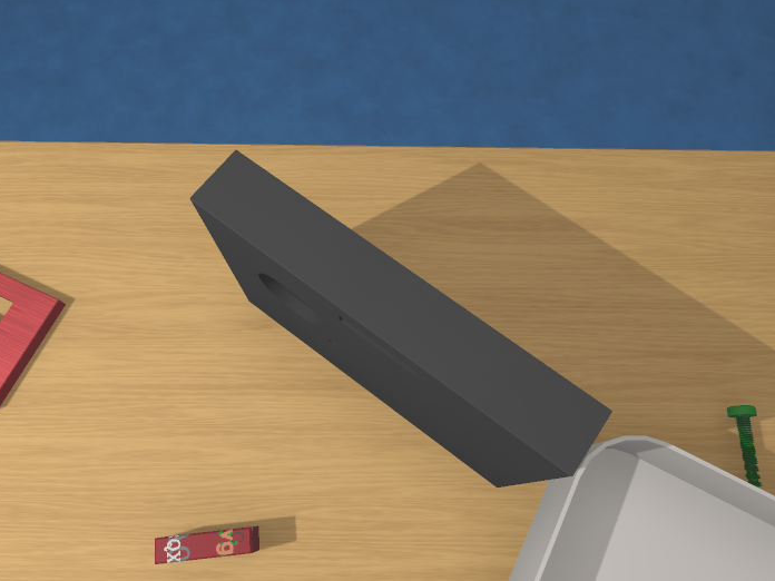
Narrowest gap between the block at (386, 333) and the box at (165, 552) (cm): 10
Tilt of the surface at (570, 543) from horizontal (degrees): 0
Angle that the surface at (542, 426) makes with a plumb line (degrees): 90
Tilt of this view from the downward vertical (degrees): 19
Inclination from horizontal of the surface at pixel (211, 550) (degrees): 1
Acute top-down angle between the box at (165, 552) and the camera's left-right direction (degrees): 6
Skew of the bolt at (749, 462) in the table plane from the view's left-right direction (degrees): 89
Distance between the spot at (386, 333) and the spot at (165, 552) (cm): 18
